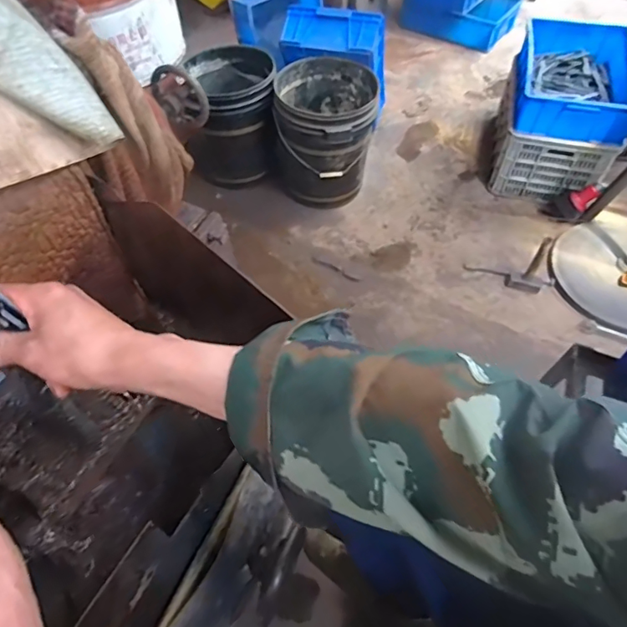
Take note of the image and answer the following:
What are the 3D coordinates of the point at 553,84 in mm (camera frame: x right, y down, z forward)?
(916, -881, 1845)

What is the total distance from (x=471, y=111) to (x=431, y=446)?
2378 millimetres

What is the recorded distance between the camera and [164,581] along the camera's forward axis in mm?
457

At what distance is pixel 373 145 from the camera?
6.798ft

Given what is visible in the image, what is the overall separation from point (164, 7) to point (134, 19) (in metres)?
0.182

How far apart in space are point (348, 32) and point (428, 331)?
1097mm

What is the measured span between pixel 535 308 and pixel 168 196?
1.315m

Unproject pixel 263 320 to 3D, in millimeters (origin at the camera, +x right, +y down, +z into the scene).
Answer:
(-56, 7, 538)

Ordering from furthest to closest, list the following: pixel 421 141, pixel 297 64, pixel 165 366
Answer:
pixel 421 141
pixel 297 64
pixel 165 366

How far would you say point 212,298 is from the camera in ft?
1.897

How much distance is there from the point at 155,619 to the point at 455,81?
2.647m

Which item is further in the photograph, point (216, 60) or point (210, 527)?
point (216, 60)

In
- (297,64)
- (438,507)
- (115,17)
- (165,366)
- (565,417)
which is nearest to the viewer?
(565,417)

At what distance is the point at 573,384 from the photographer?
0.768 meters

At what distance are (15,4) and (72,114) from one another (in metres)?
0.124

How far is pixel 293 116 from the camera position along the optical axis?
1.585m

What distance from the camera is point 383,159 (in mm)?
2096

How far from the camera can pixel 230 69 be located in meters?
1.876

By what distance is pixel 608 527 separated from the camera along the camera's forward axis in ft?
0.730

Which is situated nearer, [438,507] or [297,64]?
[438,507]

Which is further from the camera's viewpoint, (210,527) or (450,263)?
(450,263)

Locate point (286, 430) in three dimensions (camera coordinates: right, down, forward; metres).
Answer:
(-0.017, 0.072, 0.306)

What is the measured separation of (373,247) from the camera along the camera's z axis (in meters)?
1.783
